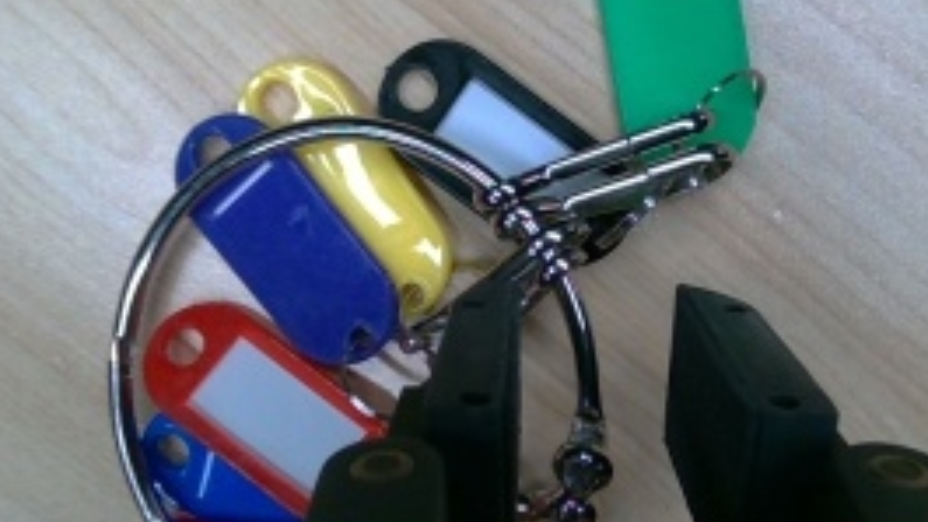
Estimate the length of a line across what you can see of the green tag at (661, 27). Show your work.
Real size ≈ 2.1 cm
Edges: (608, 37), (739, 15)
Size in pixels = √((739 - 608)² + (37 - 15)²) = 133 px
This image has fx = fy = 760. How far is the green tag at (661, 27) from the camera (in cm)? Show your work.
Distance = focal length · real size / size in pixels = 760 · 2.1 / 133 = 12.0 cm
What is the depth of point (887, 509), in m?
0.065
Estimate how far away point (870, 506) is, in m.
0.065
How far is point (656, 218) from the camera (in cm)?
13.3
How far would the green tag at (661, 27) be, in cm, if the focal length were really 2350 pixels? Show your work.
Distance = focal length · real size / size in pixels = 2350 · 2.1 / 133 = 37.1 cm
